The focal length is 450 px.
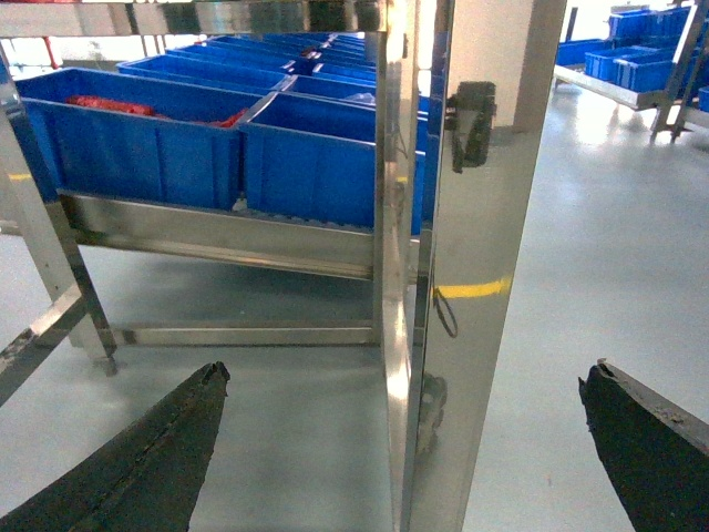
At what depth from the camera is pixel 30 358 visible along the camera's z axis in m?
0.682

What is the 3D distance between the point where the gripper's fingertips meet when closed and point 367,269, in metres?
0.808

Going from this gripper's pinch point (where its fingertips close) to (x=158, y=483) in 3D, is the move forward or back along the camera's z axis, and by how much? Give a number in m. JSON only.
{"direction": "back", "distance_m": 0.024}

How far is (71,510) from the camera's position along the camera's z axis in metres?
0.063

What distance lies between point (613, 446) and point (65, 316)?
0.870m

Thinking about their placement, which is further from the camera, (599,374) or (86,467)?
(599,374)

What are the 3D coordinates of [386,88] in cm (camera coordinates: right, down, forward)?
(3.7, -29.1, 68.3)

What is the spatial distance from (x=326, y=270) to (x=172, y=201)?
1.101 feet

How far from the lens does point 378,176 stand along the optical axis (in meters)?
0.770

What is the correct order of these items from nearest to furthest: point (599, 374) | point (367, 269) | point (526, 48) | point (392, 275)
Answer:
point (599, 374), point (526, 48), point (392, 275), point (367, 269)

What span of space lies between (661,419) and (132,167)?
943mm

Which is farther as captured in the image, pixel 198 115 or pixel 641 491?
pixel 198 115

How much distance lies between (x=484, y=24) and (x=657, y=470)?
0.138 meters

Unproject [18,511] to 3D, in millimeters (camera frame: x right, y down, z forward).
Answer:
(-49, 34, 64)

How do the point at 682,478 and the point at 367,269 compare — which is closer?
the point at 682,478

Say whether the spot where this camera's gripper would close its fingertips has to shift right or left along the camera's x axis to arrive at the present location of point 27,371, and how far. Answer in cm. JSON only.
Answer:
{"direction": "left", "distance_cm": 51.8}

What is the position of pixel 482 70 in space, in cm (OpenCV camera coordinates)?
(4.3, -7.3, 15.6)

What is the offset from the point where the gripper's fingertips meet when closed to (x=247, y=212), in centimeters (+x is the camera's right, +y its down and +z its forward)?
(-23.6, -15.1, 78.1)

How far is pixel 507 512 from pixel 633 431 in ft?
2.244

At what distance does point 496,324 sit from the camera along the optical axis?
0.212 m

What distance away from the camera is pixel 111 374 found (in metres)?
0.903

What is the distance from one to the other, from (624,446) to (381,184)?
2.335 feet

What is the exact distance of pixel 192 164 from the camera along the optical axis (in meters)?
0.841

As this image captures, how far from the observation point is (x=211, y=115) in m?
1.094

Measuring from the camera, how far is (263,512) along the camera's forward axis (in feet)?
2.188

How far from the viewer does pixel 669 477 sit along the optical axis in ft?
0.243

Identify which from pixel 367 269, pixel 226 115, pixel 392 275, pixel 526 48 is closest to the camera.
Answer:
pixel 526 48
